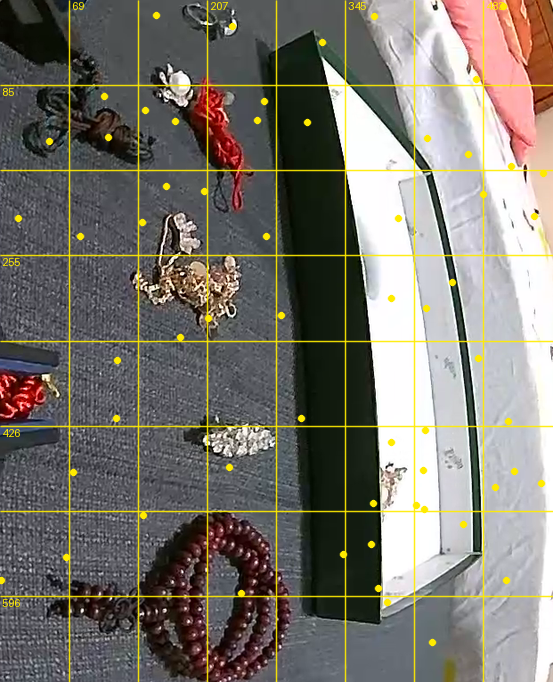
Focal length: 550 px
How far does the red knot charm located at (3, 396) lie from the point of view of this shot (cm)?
around 11.3 cm

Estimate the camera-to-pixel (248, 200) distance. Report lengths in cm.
around 25.7 cm

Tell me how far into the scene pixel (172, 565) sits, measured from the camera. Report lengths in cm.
around 16.3 cm

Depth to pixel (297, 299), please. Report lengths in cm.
around 27.5 cm

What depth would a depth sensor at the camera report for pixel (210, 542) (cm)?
around 17.7 cm

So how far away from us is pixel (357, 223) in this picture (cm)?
around 37.4 cm

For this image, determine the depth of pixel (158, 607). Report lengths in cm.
around 15.4 cm

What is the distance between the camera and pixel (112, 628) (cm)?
around 14.3 cm

